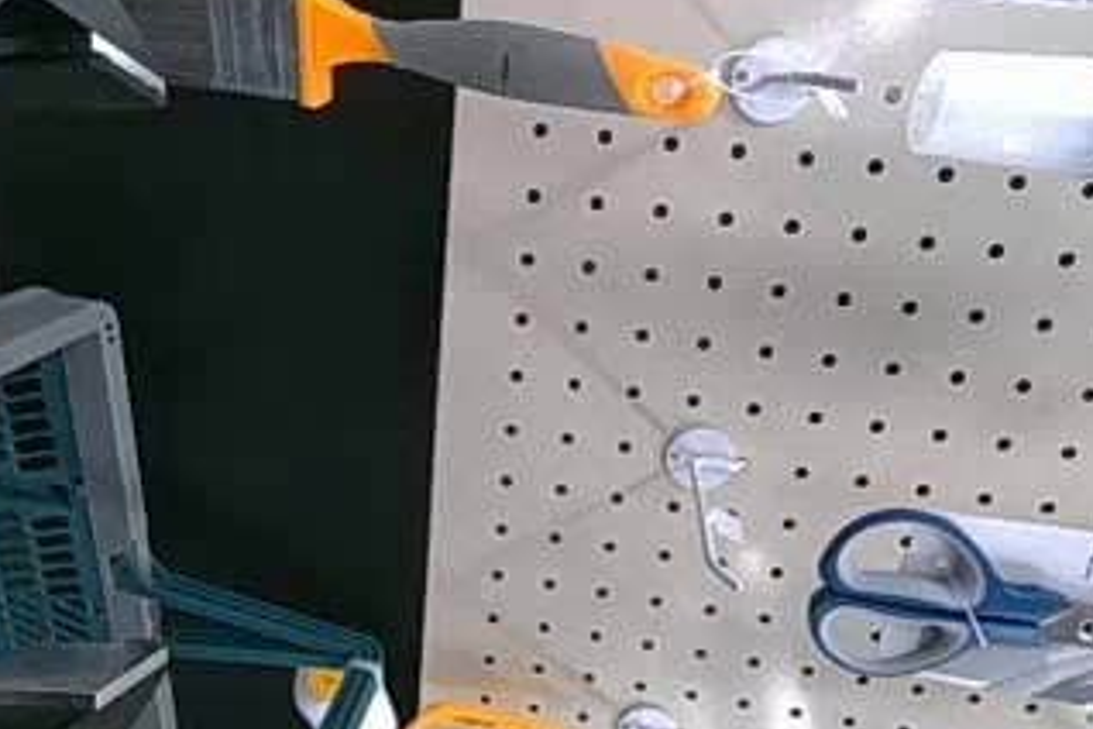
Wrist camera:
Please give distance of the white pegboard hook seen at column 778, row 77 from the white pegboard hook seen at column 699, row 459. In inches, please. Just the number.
6.9
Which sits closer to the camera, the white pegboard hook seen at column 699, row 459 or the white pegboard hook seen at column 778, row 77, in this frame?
white pegboard hook seen at column 778, row 77
